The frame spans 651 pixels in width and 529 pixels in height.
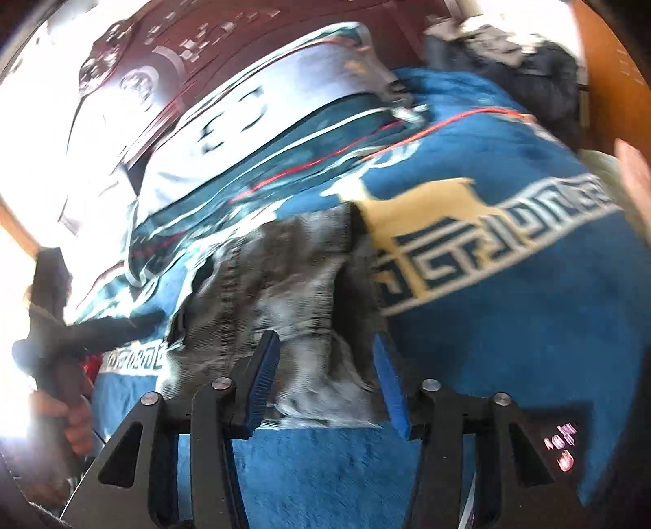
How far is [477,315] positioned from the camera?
157 mm

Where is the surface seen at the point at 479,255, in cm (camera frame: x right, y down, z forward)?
(13.0, -1.4, 17.9)

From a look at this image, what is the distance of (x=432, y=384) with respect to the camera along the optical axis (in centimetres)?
7.1

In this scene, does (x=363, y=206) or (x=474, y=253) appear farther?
(x=363, y=206)

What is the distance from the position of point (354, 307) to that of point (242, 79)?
572 millimetres

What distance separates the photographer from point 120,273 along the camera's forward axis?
0.464 m

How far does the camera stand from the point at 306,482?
0.447 feet

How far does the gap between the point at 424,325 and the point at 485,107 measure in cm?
35.3

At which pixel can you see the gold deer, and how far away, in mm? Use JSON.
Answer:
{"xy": [423, 204], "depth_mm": 235}

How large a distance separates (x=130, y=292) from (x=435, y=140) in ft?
2.174

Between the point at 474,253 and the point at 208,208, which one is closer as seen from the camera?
the point at 474,253

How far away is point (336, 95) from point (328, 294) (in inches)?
13.37

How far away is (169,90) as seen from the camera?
553 millimetres

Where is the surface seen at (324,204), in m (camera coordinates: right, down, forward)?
(0.001, -0.085, 0.311)

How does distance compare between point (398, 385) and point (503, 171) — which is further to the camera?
point (503, 171)

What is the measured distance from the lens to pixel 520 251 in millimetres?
158

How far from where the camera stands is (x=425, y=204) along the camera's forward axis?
234 millimetres

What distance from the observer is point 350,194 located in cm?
29.7
